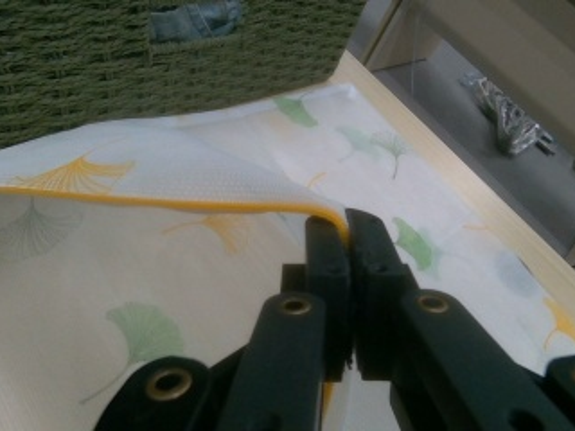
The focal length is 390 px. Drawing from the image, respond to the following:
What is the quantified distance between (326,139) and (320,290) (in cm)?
32.2

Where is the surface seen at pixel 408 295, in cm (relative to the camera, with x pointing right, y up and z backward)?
(2.2, -1.5, -7.0)

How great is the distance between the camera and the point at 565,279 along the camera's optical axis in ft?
1.286

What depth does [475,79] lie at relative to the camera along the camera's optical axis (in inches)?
82.18

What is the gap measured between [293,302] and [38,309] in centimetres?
20.7

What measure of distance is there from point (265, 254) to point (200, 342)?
0.257 ft

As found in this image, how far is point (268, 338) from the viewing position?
61 millimetres

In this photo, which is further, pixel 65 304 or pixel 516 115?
pixel 516 115

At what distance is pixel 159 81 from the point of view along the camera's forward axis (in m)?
0.291

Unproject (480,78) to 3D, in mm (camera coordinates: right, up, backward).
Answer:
(1064, 756, -2091)

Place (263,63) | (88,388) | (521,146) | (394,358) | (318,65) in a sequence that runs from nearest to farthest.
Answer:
(394,358)
(88,388)
(263,63)
(318,65)
(521,146)

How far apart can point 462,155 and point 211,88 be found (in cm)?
160.3

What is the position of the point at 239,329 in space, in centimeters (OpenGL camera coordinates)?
(-3.0, -7.3, -25.0)

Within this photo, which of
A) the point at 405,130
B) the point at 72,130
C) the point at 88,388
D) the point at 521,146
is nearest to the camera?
the point at 88,388

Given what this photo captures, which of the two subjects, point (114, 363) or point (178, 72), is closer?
point (114, 363)

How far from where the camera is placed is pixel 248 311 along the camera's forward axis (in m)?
0.259

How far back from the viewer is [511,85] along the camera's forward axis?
137.2 centimetres

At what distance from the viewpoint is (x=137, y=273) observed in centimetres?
25.0

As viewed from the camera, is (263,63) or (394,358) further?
(263,63)

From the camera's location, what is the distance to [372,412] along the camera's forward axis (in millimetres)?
247

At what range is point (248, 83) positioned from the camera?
0.362 metres

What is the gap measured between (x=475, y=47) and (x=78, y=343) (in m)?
1.593

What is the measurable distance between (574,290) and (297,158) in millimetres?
316
